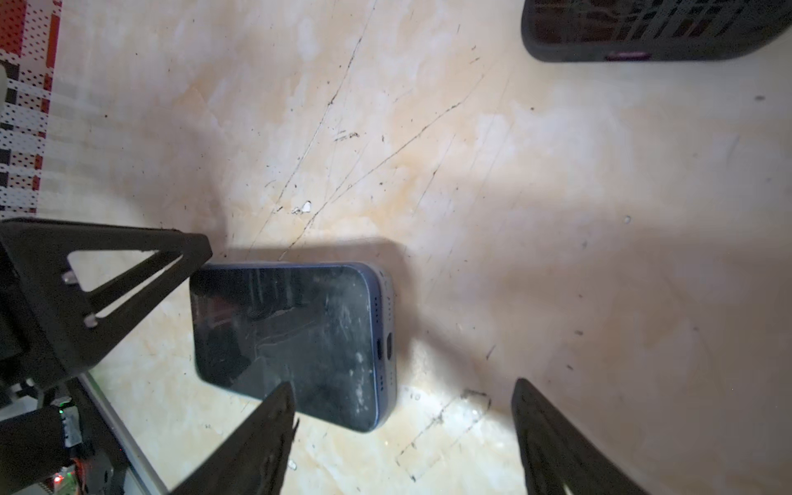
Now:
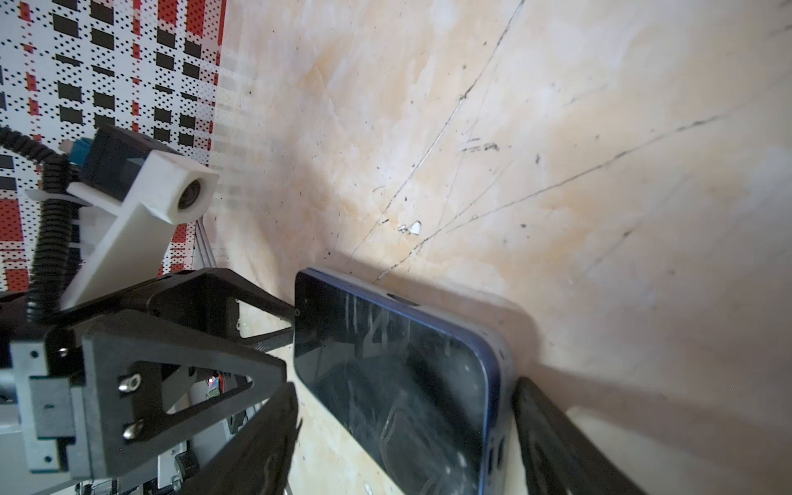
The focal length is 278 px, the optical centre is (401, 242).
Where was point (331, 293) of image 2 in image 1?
[232, 277]
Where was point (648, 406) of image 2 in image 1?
[461, 270]
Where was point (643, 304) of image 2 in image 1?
[448, 211]
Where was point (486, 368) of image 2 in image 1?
[365, 276]
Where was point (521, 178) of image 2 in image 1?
[375, 152]
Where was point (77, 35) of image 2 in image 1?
out of view
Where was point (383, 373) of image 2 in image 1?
[291, 327]
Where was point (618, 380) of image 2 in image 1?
[445, 262]
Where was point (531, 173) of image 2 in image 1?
[380, 148]
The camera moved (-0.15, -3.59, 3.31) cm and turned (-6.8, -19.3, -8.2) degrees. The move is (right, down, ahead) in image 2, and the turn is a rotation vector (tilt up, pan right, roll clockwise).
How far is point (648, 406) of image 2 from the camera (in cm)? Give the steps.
Same point in image 1: (461, 270)
Lens distortion: small, but non-square pixels can throw off triangulation
Depth by eye ~ 7.2 cm
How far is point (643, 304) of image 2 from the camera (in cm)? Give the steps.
Same point in image 1: (448, 211)
Lens distortion: small
Corrected for the turn = (448, 211) rotated by (6.8, 19.3, 8.2) degrees = (564, 186)
Disparity in y = 186 - 304 = -118 px
Pixels from centre = 186 - 242 = -56 px
Depth = (focal length * move down - pixels from centre * move ahead) / disparity = (278 * (-3.59) - (-56) * 3.31) / (-118) = (-998.02 - (-185.36)) / (-118) = -812.66 / (-118) = 6.9 cm
